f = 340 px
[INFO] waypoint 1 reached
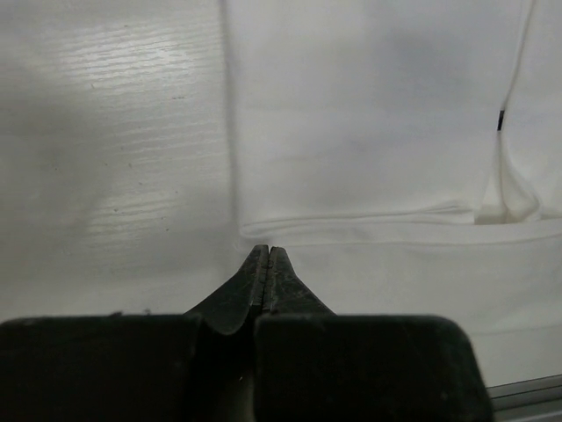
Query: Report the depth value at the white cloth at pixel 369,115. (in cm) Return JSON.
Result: {"estimate_cm": 15.6}
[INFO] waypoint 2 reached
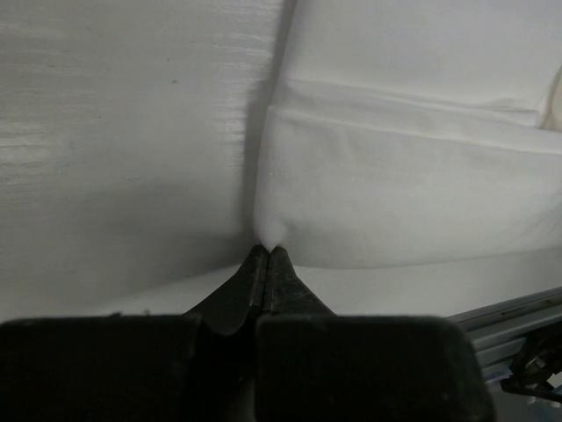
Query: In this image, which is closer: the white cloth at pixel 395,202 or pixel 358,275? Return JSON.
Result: {"estimate": "white cloth at pixel 395,202"}
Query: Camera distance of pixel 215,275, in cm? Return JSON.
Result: {"estimate_cm": 15.1}
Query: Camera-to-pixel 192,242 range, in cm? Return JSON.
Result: {"estimate_cm": 13.9}
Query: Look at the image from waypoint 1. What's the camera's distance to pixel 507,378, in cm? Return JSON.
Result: {"estimate_cm": 23.7}
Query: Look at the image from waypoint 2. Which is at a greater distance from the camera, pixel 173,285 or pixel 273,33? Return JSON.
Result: {"estimate": "pixel 173,285"}
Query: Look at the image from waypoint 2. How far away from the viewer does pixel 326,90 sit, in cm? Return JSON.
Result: {"estimate_cm": 12.3}
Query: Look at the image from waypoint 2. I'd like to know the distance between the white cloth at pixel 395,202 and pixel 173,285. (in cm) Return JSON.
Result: {"estimate_cm": 10.5}
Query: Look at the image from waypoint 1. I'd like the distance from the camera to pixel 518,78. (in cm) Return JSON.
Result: {"estimate_cm": 15.6}
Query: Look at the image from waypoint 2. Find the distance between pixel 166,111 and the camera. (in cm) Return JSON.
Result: {"estimate_cm": 11.1}
